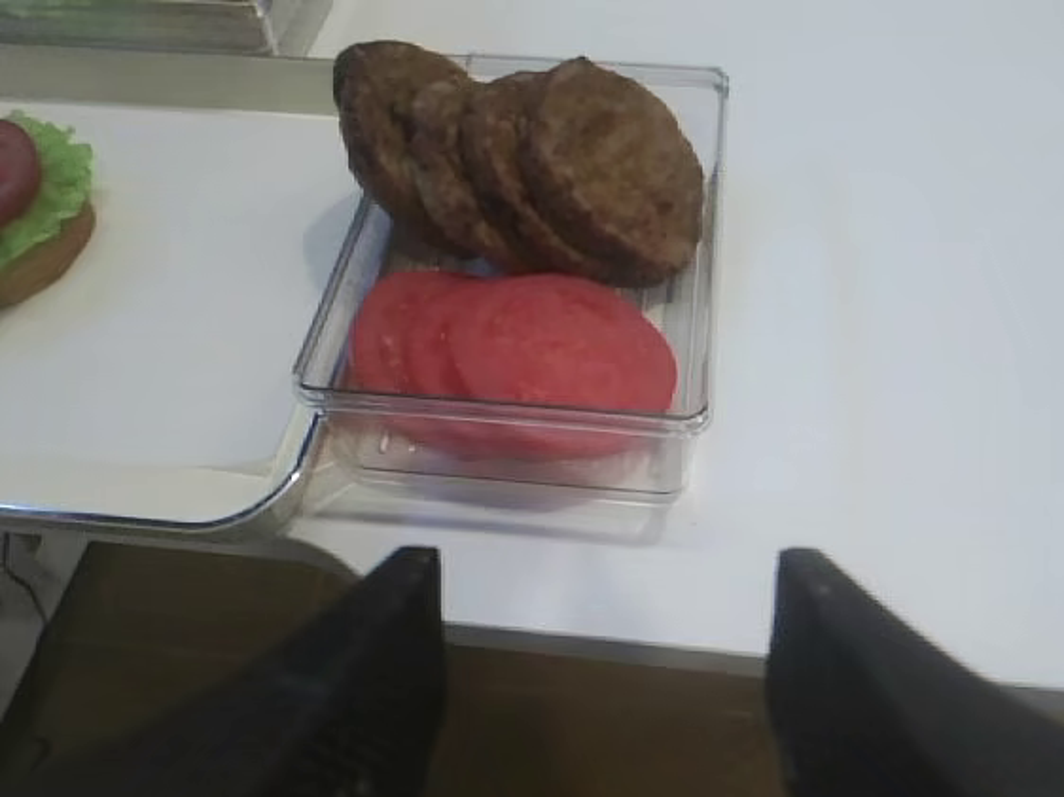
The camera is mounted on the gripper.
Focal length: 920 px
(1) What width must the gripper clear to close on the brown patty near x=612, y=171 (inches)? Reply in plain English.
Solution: The brown patty near x=612, y=171 is roughly 3.1 inches across.
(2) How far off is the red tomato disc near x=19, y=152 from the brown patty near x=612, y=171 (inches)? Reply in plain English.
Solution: The red tomato disc near x=19, y=152 lies at a distance from the brown patty near x=612, y=171 of about 9.8 inches.
